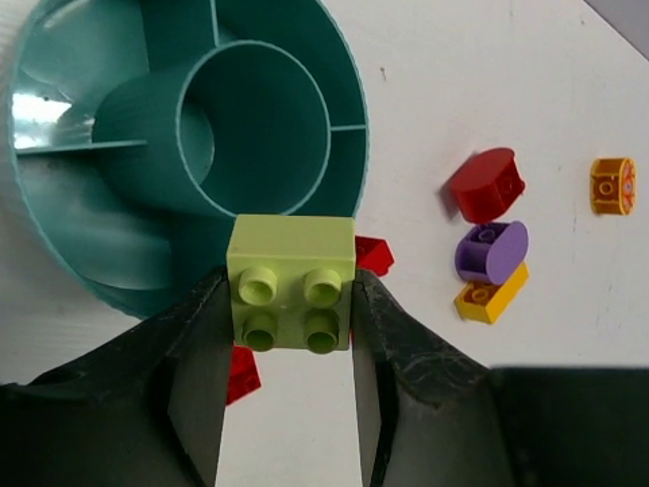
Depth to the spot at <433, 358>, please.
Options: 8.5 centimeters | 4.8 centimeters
8.5 centimeters
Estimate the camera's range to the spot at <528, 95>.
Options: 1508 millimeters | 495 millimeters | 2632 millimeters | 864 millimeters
495 millimeters
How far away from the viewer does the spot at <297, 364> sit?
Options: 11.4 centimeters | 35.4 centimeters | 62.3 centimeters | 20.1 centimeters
35.4 centimeters
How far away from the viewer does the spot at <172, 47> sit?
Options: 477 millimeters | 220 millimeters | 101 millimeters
220 millimeters
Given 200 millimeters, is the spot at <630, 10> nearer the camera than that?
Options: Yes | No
No
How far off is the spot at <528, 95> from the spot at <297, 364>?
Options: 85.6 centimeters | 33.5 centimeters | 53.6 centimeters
33.5 centimeters
